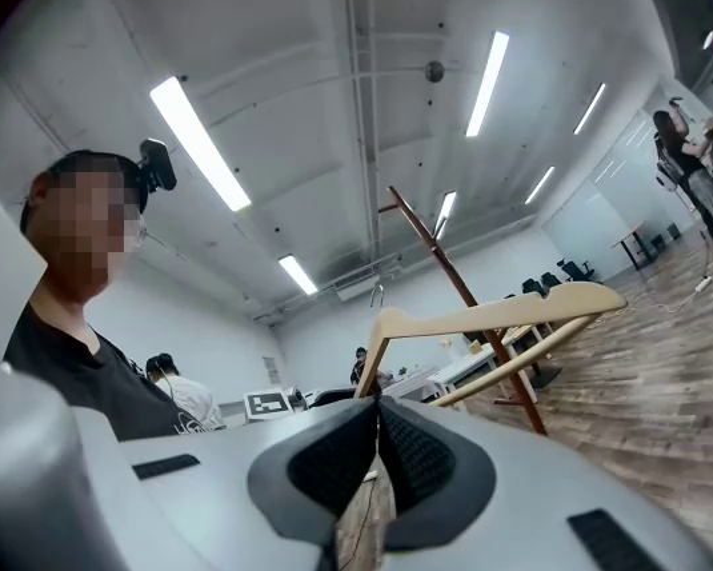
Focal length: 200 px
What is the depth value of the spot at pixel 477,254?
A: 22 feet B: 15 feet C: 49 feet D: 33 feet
B: 15 feet
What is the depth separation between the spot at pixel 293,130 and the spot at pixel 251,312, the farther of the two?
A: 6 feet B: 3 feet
A: 6 feet
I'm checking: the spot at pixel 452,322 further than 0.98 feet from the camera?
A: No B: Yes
A: No
